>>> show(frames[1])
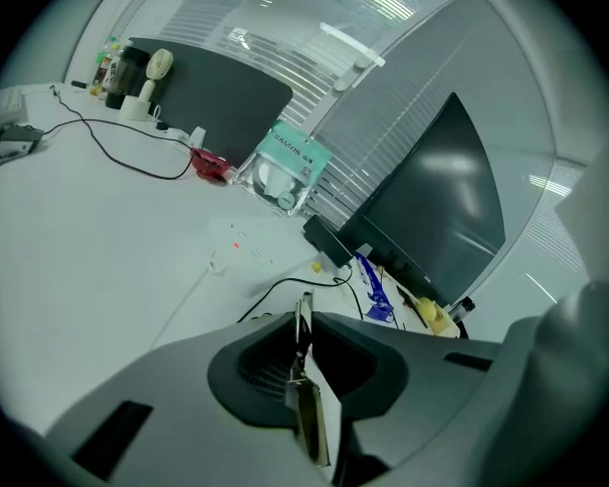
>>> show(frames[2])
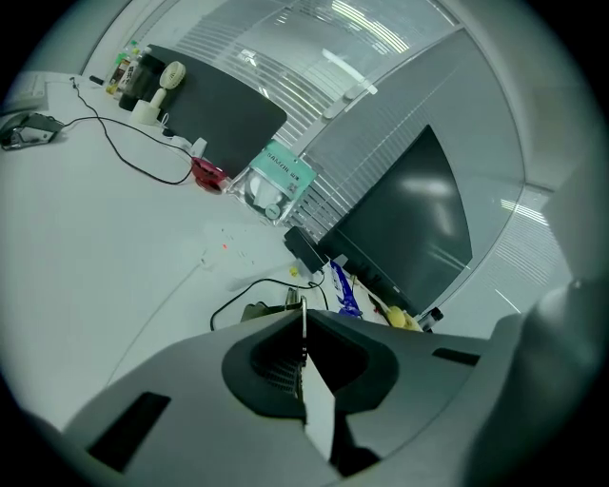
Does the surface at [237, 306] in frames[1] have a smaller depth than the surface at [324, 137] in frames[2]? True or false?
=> true
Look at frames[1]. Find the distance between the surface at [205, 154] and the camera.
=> 27.6 centimetres
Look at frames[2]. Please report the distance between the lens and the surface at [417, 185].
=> 27.0 centimetres
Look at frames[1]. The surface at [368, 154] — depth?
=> 36.0 centimetres
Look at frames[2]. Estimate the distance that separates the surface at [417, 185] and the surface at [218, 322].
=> 43.2 centimetres
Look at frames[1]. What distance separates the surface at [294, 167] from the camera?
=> 33.1 centimetres
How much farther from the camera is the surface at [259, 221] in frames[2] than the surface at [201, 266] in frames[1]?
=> 19.6 centimetres
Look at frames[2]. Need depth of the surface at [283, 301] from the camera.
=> 19.1 centimetres
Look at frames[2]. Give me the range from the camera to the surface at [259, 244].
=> 23.3 centimetres
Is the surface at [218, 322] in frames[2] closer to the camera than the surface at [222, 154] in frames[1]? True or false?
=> true
